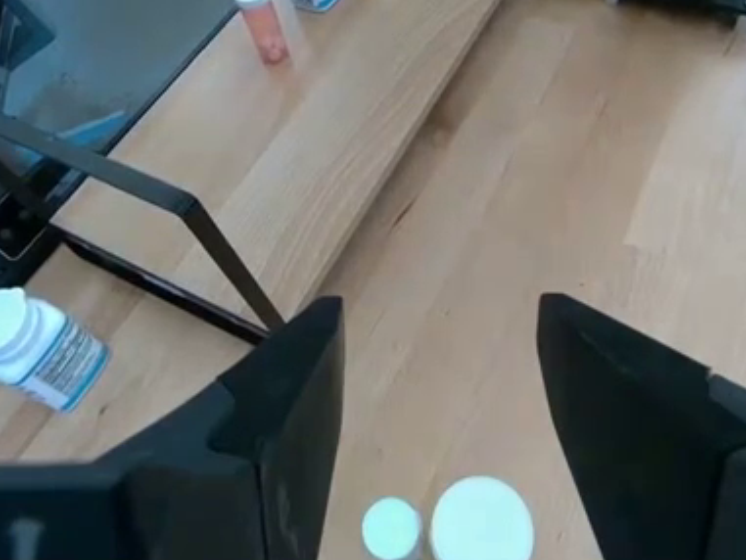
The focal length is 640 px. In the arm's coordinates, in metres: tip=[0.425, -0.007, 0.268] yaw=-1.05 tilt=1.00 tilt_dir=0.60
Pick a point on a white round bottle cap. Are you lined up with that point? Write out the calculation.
White round bottle cap: pixel (480, 521)
Spot straight below the gripper: (470, 542)
Gap right in the picture ≈ 0.005 m
Gap up in the picture ≈ 0.007 m
Picture right, in the arm's axes = (cos(yaw), sin(yaw)) = (cos(-1.05), sin(-1.05)) = (0.498, -0.867)
Picture up, in the arm's axes = (-sin(yaw), cos(yaw)) = (0.867, 0.498)
Move = gap right * picture right + gap up * picture up = 0.005 * (0.498, -0.867) + 0.007 * (0.867, 0.498) = (0.009, -0.001) m
New position = tip + move = (0.425, -0.007) + (0.009, -0.001) = (0.434, -0.008) m
Distance to move = sqrt(0.009^2 + (-0.001)^2) = 0.009 m
Lined up (within 0.02 m)? 0.009 < 0.02, so yes
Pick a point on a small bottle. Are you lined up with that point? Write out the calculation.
Small bottle: pixel (36, 351)
Spot straight below the gripper: (470, 542)
Gap right in the picture ≈ -0.242 m
Gap up in the picture ≈ 0.103 m
Picture right, in the arm's axes = (cos(yaw), sin(yaw)) = (cos(-1.05), sin(-1.05)) = (0.498, -0.867)
Picture up, in the arm's axes = (-sin(yaw), cos(yaw)) = (0.867, 0.498)
Move = gap right * picture right + gap up * picture up = -0.242 * (0.498, -0.867) + 0.103 * (0.867, 0.498) = (-0.031, 0.261) m
New position = tip + move = (0.425, -0.007) + (-0.031, 0.261) = (0.394, 0.254) m
Distance to move = sqrt((-0.031)^2 + 0.261^2) = 0.263 m
Lined up (within 0.02 m)? 0.263 >= 0.02, so no
